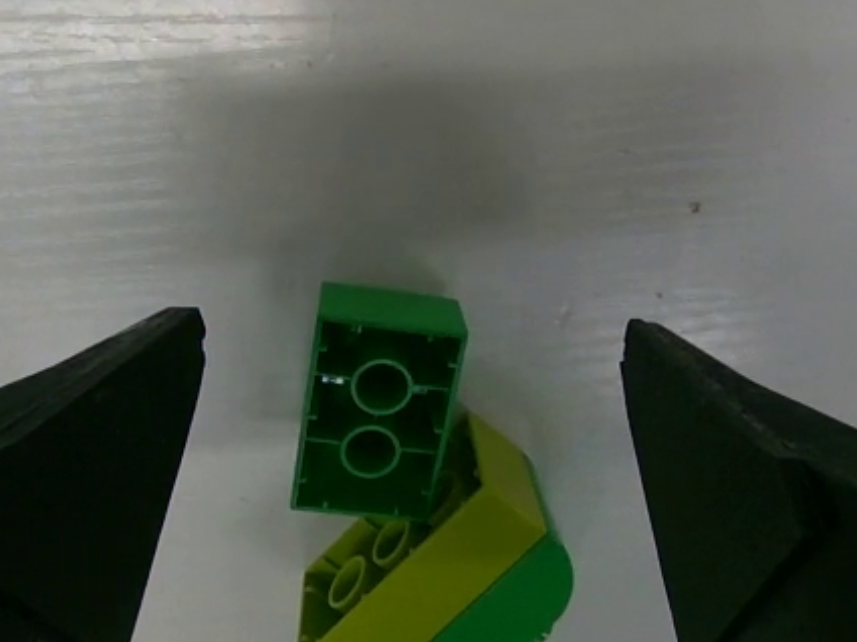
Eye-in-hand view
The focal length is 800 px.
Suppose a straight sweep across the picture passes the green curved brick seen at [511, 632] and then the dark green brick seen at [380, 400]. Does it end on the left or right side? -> left
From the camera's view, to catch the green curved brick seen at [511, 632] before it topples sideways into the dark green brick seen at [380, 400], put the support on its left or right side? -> left
